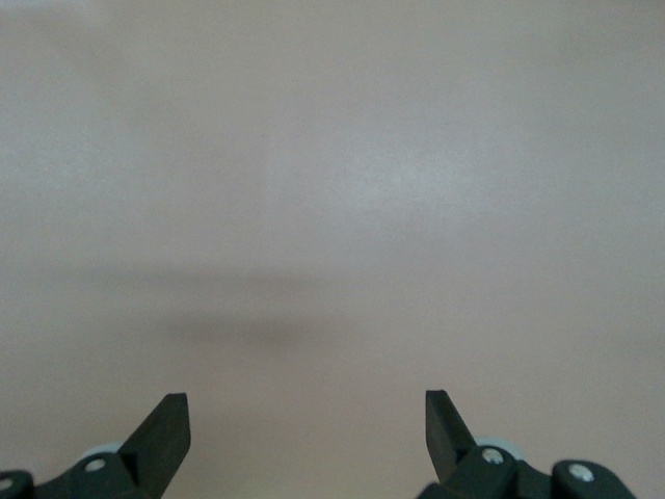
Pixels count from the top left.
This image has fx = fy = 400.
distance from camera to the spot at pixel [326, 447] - 65.1 cm
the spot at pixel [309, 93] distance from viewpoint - 60.8 cm
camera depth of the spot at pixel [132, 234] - 62.7 cm
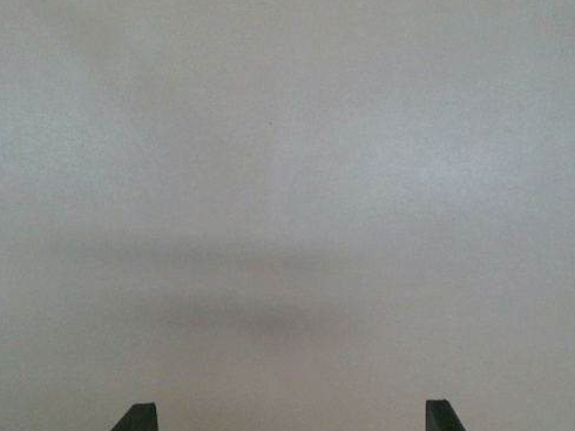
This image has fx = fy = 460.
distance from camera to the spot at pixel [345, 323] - 60.8 cm
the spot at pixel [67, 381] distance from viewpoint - 67.2 cm
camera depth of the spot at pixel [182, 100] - 63.3 cm
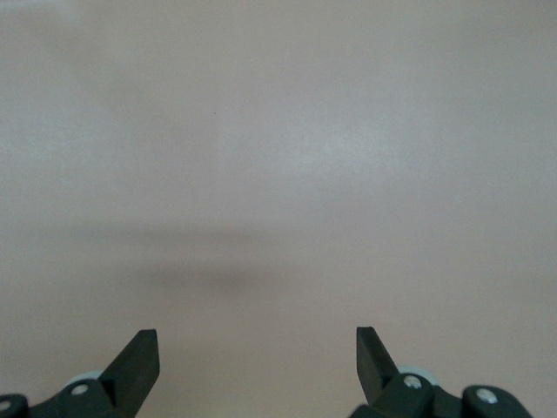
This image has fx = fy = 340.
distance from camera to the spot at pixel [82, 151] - 62.0 cm
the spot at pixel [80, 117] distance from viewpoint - 61.5 cm
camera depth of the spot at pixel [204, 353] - 64.9 cm
